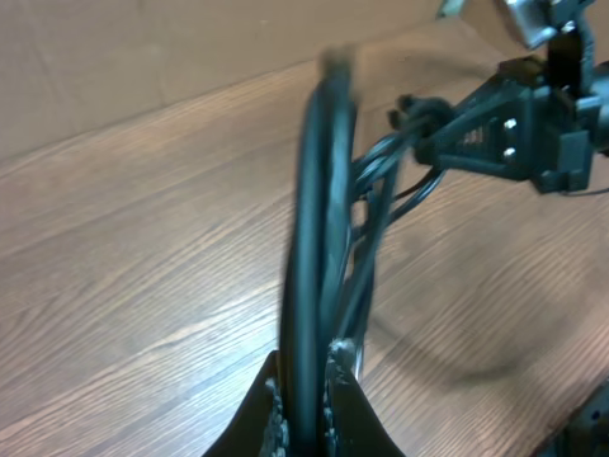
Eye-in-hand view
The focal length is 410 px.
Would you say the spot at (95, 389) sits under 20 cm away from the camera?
No
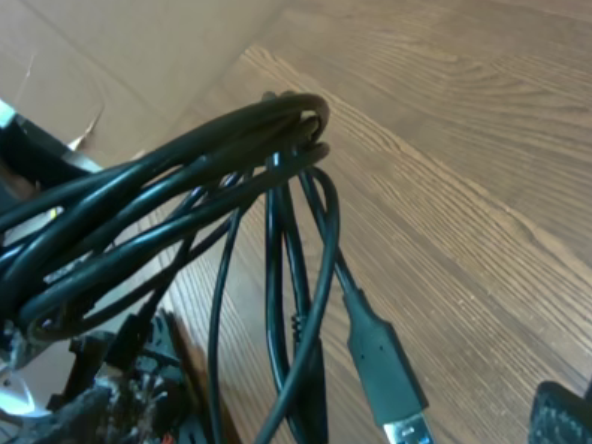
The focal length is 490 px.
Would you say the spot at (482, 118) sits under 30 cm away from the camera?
No
